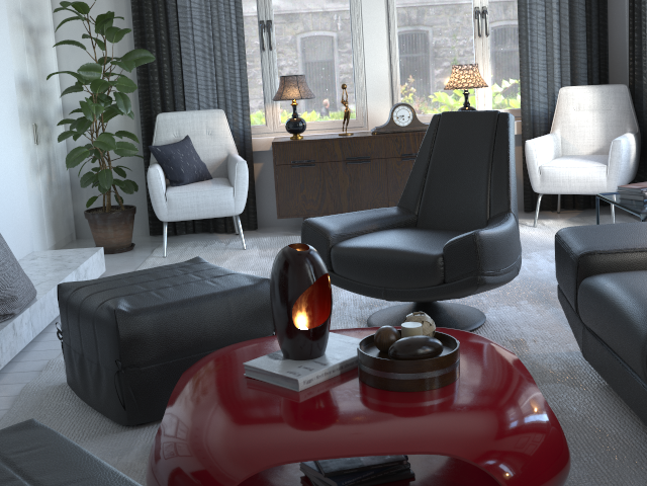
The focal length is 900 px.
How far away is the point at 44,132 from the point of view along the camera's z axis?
18.2ft

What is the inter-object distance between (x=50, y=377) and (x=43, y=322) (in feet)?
2.22

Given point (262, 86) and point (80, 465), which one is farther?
point (262, 86)

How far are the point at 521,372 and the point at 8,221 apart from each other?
318cm

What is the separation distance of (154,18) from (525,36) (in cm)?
239

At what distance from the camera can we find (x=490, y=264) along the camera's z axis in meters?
3.15

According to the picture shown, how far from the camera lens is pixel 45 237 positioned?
5479 mm

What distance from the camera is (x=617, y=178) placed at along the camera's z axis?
514cm

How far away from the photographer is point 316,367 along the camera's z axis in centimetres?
216

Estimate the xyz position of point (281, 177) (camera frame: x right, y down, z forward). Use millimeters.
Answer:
(-260, -405, 5538)

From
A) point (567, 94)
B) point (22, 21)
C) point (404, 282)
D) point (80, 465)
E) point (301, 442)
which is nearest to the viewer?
point (80, 465)

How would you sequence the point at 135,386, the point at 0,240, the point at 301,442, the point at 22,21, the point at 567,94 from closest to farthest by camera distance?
the point at 301,442, the point at 135,386, the point at 0,240, the point at 22,21, the point at 567,94

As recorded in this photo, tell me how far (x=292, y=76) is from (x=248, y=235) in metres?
1.08

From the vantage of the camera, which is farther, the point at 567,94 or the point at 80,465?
the point at 567,94

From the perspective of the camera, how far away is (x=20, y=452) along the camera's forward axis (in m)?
1.69

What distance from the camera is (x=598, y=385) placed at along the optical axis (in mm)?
2824

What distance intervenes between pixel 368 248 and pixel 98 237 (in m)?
2.60

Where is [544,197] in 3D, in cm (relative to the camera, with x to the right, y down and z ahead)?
(147, -30, 594)

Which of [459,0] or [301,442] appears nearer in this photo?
[301,442]

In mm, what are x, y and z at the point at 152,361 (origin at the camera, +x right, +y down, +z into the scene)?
(-516, 357, 2724)

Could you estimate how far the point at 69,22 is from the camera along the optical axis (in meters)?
5.83

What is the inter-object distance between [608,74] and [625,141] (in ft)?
2.85

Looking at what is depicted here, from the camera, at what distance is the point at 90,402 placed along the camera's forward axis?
292 cm
